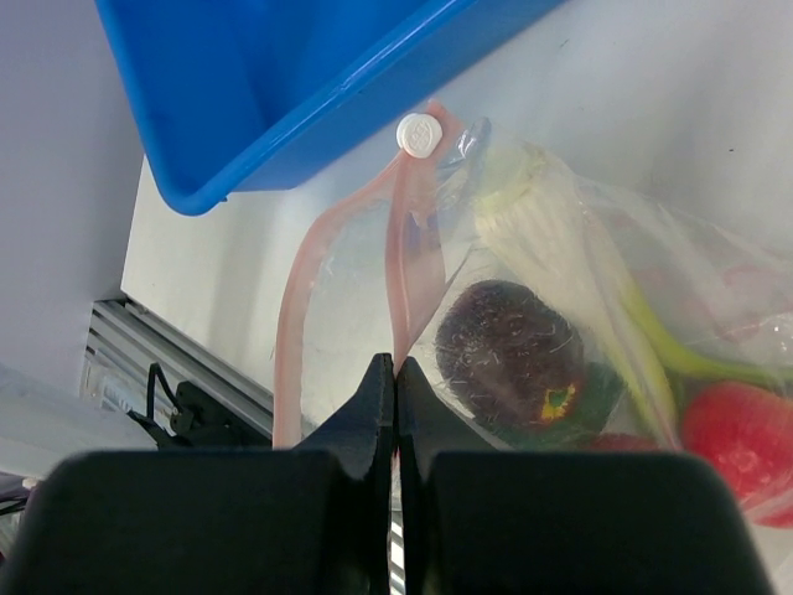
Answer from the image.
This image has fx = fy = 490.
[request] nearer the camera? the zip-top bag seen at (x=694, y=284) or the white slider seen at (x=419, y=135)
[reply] white slider
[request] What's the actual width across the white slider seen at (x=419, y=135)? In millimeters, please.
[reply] 16
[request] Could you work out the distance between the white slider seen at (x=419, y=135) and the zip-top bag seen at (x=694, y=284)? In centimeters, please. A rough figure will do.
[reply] 24
